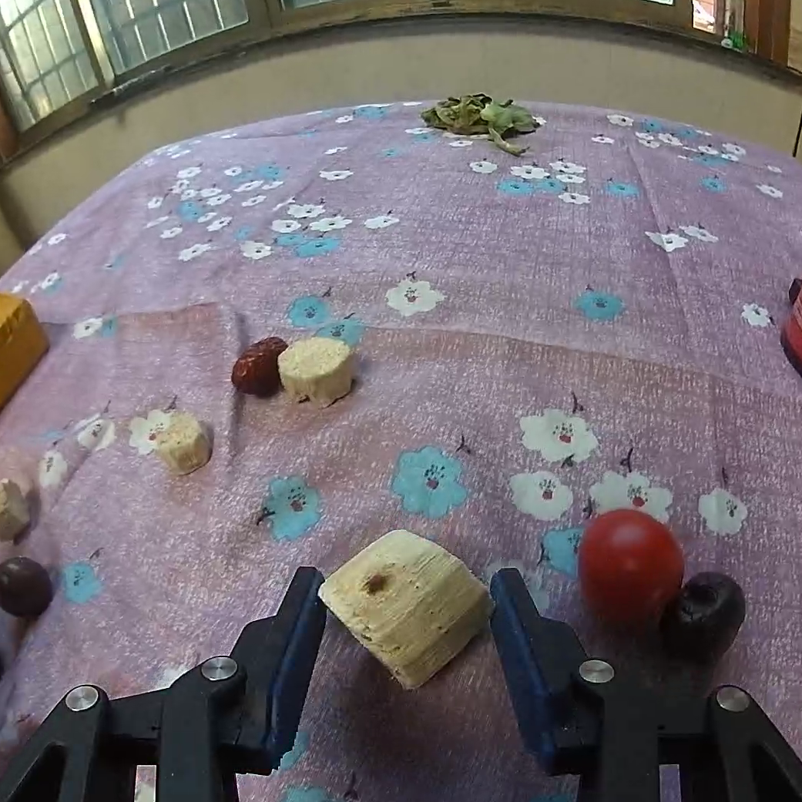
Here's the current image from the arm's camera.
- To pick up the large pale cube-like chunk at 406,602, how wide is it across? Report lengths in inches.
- about 1.1 inches
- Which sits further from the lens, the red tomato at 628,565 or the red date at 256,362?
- the red date
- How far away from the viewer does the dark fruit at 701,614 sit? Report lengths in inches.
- about 3.9 inches
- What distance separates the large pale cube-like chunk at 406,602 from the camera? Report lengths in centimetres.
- about 9.7 centimetres
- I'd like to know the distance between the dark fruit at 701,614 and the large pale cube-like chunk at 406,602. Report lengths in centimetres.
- about 7.6 centimetres
